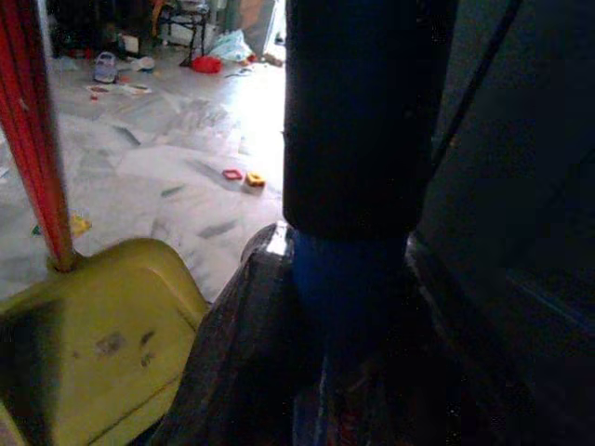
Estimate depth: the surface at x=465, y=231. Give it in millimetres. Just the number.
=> 453
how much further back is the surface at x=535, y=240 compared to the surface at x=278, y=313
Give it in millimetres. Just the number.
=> 339
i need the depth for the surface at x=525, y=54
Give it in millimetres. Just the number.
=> 363
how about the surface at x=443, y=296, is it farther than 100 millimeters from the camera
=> No
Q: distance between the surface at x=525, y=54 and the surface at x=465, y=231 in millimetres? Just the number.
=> 196
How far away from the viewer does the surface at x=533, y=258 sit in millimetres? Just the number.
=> 407
